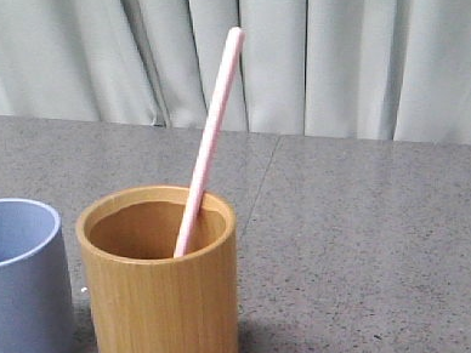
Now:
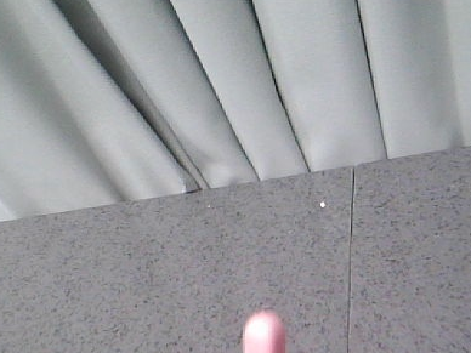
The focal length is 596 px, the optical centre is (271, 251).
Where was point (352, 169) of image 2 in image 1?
[278, 136]
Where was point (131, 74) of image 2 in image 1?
[141, 23]
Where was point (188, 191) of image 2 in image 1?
[156, 124]
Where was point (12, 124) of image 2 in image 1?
[39, 37]
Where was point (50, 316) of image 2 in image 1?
[34, 171]
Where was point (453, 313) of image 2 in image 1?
[320, 212]
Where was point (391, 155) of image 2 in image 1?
[307, 133]
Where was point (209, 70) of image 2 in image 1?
[197, 36]
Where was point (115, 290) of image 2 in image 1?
[89, 166]
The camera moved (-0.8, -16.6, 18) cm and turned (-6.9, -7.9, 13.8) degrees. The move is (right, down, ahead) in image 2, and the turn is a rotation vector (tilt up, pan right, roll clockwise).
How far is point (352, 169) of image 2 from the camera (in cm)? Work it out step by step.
Match in image 1: (278, 136)
Lens distortion: small
Corrected for the turn = (278, 136) rotated by (6.9, 7.9, -13.8) degrees = (324, 50)
Parallax in y = 50 - 169 = -119 px
Pixels from centre = 50 - 251 = -201 px
Depth = (focal length · move down - pixels from centre · move ahead) / parallax = (596 · (-16.6) - (-201) · 18) / (-119) = (-9893.6 - (-3618)) / (-119) = -6275.6 / (-119) = 52.7 cm
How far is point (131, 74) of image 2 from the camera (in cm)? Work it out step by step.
Match in image 1: (141, 23)
Lens distortion: small
Corrected for the turn = (141, 23) rotated by (6.9, 7.9, -13.8) degrees = (160, -26)
Parallax in y = -26 - 74 = -100 px
Pixels from centre = -26 - 251 = -277 px
Depth = (focal length · move down - pixels from centre · move ahead) / parallax = (596 · (-16.6) - (-277) · 18) / (-100) = (-9893.6 - (-4986)) / (-100) = -4907.6 / (-100) = 49.1 cm
